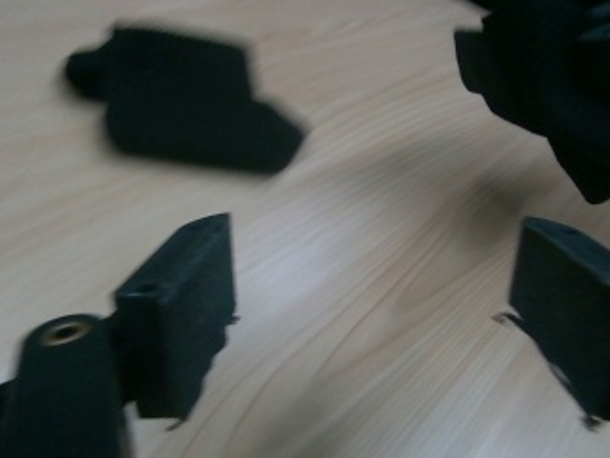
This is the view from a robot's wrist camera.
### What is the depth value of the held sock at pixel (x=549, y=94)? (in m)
0.158 metres

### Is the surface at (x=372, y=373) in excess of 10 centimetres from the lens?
yes

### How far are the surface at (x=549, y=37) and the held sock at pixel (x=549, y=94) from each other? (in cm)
2.2 centimetres

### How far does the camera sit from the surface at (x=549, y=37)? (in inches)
6.1 inches

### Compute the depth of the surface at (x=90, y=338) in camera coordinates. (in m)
0.066 metres

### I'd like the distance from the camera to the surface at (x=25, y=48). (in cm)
24.8 centimetres

